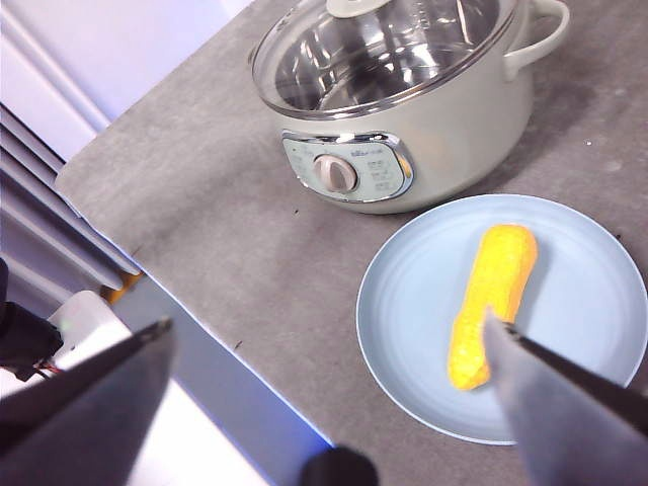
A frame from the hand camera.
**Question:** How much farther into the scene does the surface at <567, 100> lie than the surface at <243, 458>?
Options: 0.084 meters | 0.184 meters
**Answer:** 0.084 meters

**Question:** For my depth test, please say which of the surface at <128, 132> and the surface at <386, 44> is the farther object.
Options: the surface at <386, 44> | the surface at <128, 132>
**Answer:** the surface at <128, 132>

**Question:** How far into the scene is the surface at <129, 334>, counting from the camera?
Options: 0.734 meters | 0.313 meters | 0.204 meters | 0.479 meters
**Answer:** 0.479 meters

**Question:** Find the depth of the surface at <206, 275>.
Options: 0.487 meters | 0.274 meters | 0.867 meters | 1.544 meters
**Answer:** 0.487 meters

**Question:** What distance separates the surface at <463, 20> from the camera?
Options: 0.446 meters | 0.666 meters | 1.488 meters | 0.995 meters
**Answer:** 0.446 meters

